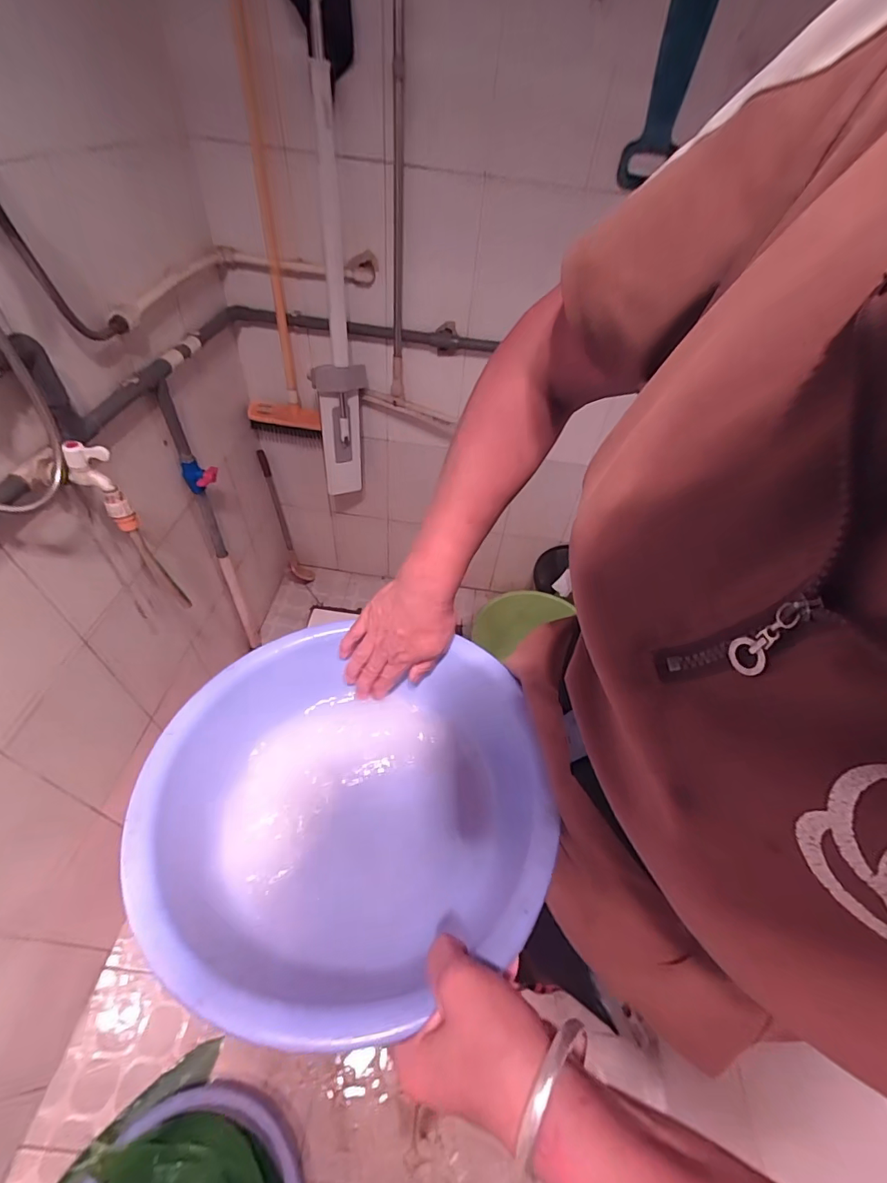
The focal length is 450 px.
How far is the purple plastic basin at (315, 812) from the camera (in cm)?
40.3
